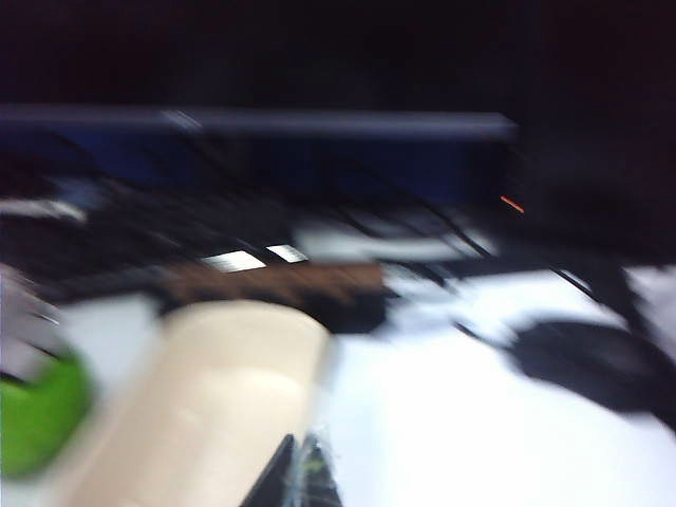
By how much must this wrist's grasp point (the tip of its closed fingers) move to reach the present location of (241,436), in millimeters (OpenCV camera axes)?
(-56, 79, 209)

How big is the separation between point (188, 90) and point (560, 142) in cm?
34.6

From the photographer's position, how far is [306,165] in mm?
602

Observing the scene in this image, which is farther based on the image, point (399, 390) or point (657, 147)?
point (657, 147)

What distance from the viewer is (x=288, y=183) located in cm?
61.0

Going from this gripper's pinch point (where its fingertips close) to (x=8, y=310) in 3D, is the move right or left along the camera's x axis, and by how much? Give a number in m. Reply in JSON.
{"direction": "left", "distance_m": 0.165}

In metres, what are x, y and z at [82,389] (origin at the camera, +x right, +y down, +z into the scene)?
(-0.154, 0.081, 0.285)

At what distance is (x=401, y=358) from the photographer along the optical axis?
36.5cm

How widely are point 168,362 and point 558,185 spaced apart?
37.4 cm

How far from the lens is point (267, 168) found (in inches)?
22.74

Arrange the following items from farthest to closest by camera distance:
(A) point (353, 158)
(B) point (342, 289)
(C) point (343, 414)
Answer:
(A) point (353, 158) → (B) point (342, 289) → (C) point (343, 414)

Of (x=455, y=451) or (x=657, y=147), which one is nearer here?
(x=455, y=451)

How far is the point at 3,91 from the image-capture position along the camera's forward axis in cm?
46.7

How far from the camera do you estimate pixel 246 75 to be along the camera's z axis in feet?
1.45

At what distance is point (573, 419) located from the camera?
0.31 meters

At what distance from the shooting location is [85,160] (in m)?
0.63

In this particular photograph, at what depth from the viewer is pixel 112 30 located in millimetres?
431

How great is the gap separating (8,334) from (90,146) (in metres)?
0.44

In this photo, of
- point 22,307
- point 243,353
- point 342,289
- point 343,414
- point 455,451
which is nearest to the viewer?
point 22,307

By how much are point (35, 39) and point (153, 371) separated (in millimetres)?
344

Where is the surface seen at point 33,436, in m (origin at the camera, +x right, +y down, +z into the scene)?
(-0.167, 0.100, 0.259)

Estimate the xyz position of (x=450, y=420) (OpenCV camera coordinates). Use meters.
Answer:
(0.069, 0.109, 0.312)

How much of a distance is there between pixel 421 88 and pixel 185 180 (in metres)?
0.35

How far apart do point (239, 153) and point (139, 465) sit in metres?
0.35

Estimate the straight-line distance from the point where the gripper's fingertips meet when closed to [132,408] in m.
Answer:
0.22

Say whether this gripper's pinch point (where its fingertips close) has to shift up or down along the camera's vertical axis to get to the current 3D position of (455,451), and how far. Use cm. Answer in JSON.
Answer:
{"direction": "down", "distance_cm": 8.3}

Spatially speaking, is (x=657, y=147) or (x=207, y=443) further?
(x=657, y=147)
